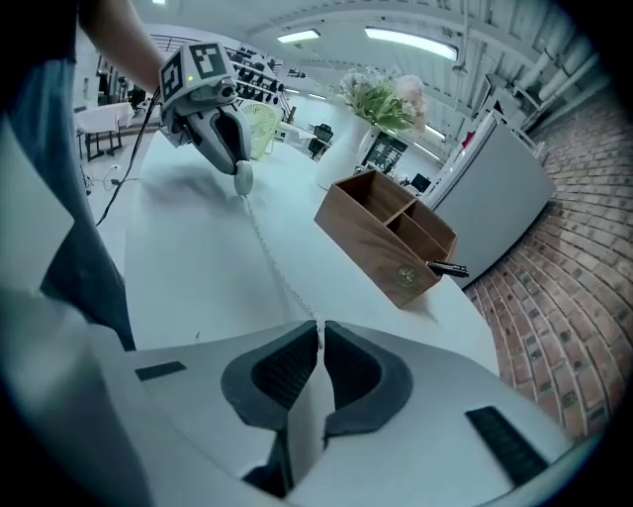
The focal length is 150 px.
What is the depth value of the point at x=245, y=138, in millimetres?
The point at x=245, y=138 has a depth from the camera of 195 millimetres.

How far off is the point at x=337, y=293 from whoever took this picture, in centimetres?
In camera coordinates, the point at x=337, y=293 has a depth of 17.0 centimetres.

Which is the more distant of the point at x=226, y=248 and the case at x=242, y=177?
Of the point at x=226, y=248 and the case at x=242, y=177, the more distant from the viewpoint is the case at x=242, y=177.

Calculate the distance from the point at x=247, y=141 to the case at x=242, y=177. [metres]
Measured point to point, the point at x=247, y=141 and the case at x=242, y=177 are 0.078 metres apart.

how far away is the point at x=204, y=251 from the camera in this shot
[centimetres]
The point at x=204, y=251 has a depth from the camera of 13.3 centimetres.

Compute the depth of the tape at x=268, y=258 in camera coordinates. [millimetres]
Measured from the camera, the tape at x=268, y=258 is 163 millimetres away.

